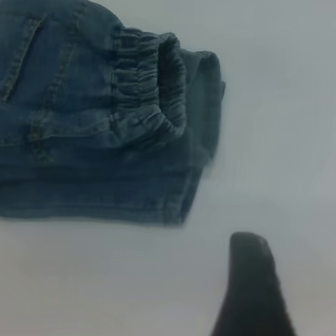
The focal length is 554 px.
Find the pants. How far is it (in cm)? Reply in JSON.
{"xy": [66, 107], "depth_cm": 44.8}
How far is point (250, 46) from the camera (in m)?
0.630
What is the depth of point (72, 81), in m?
0.461
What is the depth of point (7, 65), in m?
0.465
